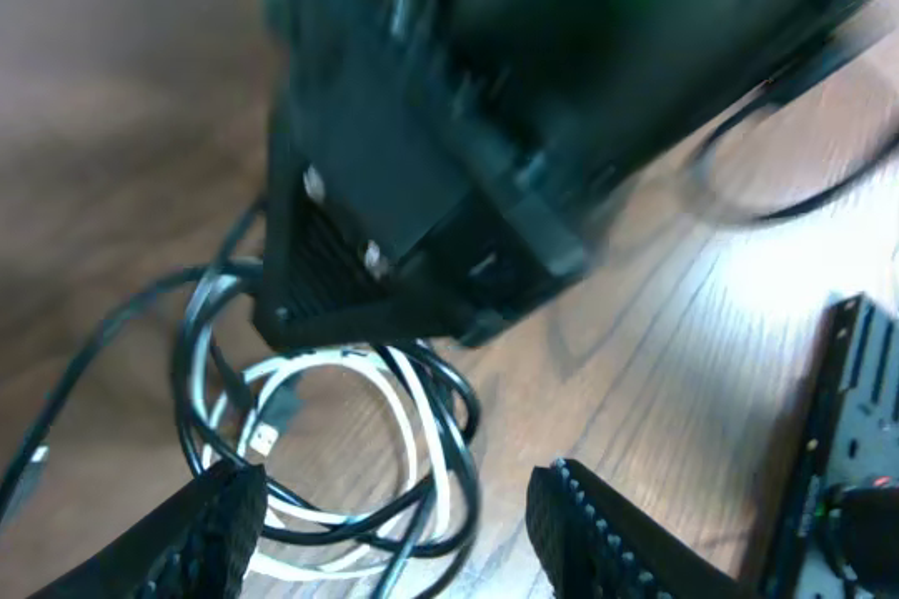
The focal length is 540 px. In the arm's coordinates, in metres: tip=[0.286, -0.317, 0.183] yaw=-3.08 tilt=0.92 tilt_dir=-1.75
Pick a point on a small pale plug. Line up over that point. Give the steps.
Small pale plug: pixel (263, 441)
Spot straight below the gripper: (279, 522)
Gap right in the picture ~ -0.012 m
Gap up in the picture ~ 0.037 m
Picture right, in the arm's axes = (cos(yaw), sin(yaw)) = (cos(-3.08), sin(-3.08)) = (-0.998, -0.062)
Picture up, in the arm's axes = (-sin(yaw), cos(yaw)) = (0.062, -0.998)
Move = gap right * picture right + gap up * picture up = -0.012 * (-0.998, -0.062) + 0.037 * (0.062, -0.998) = (0.014, -0.036) m
Goal = tip + move = (0.286, -0.317) + (0.014, -0.036) = (0.300, -0.353) m
Length of the move = sqrt(0.014**2 + (-0.036)**2) = 0.039 m
Lined up to begin with (within 0.02 m)? 0.039 >= 0.02, so no
